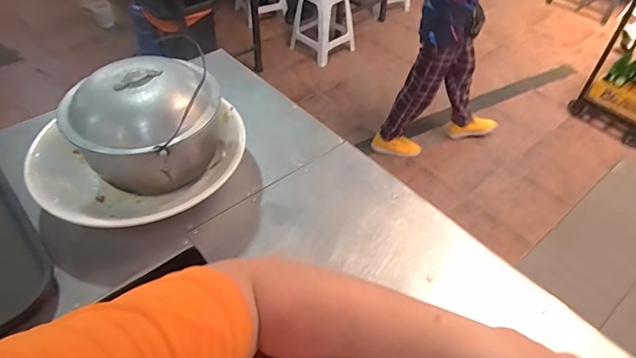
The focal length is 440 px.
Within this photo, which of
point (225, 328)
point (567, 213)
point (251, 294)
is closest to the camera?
point (225, 328)

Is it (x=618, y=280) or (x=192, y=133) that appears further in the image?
(x=618, y=280)

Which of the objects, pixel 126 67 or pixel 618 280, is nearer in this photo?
pixel 126 67

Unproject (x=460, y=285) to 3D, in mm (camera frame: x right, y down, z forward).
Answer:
(183, 137, 561)

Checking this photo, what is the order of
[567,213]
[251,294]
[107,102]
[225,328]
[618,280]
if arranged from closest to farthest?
[225,328], [251,294], [107,102], [618,280], [567,213]

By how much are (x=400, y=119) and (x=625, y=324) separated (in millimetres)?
1396

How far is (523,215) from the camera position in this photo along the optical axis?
234.9 cm

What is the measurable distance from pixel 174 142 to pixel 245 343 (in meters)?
0.306

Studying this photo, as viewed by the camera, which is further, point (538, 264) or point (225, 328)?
point (538, 264)

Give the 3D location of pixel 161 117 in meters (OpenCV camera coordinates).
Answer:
(-0.198, -0.078, 0.550)

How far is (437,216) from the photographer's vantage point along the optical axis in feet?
2.089

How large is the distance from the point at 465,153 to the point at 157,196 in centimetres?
231.2

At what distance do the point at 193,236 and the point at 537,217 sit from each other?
7.220ft

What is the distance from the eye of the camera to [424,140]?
8.830 ft

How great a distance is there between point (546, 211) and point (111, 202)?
232.6 cm

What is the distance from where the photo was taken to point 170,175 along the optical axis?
0.588 meters

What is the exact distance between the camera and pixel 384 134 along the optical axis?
2592 mm

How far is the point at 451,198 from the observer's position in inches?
95.60

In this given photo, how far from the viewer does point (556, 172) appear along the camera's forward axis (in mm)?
2582

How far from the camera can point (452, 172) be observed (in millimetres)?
2539

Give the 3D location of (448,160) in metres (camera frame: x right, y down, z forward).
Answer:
(0.776, -0.110, 2.594)

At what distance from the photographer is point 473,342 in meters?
0.356

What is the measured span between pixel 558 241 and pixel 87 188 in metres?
2.254
